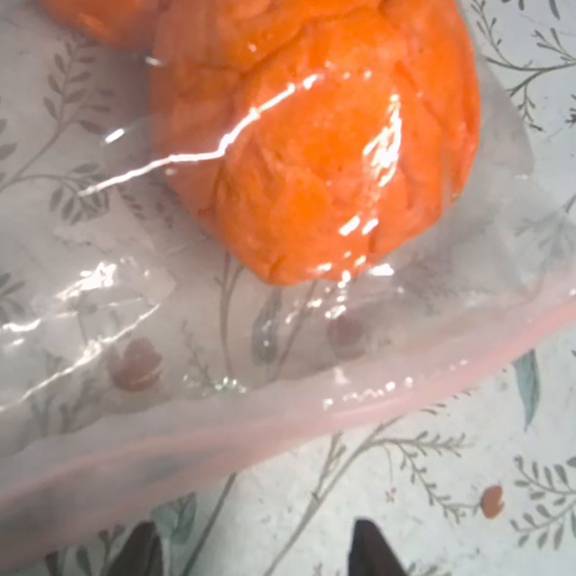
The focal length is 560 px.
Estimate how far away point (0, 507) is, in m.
0.113
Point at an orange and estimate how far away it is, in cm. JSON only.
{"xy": [314, 75], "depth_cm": 10.8}
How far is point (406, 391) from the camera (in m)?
0.152
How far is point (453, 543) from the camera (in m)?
0.144
